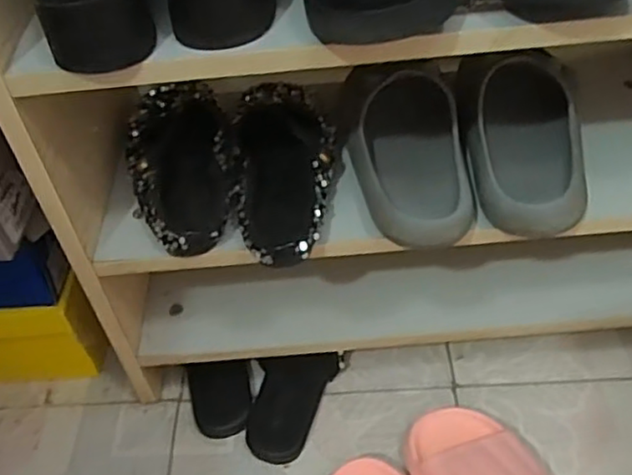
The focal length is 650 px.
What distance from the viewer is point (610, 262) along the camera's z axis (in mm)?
696

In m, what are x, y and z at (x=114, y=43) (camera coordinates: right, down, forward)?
(-0.126, -0.121, 0.404)

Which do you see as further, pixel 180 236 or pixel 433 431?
pixel 433 431

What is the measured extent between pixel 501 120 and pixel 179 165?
1.107 feet

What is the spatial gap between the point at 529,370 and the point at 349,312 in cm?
21.3

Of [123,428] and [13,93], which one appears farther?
[123,428]

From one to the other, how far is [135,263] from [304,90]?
0.25m

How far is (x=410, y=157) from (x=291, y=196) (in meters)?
0.12

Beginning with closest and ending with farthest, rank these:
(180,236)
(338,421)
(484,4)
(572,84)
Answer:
(484,4), (180,236), (572,84), (338,421)

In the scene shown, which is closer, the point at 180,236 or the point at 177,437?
the point at 180,236

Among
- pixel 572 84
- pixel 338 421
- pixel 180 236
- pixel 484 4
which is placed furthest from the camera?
pixel 338 421

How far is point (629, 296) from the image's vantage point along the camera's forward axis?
702 millimetres

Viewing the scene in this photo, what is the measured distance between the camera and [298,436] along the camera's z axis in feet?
2.18

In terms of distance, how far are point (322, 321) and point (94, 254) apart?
0.835ft

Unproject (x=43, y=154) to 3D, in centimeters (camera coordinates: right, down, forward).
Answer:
(-19.8, -6.0, 46.6)

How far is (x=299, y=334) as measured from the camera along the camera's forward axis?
2.242 feet

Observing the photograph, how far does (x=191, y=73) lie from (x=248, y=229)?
0.14 meters

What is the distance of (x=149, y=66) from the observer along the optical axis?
0.42 metres

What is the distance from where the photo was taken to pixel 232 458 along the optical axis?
2.183 ft

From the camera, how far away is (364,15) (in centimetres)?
38.0

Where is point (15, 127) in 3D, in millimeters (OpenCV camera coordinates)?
(-206, -75, 440)

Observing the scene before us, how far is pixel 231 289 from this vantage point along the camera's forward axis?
660 millimetres

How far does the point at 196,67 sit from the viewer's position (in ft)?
1.41
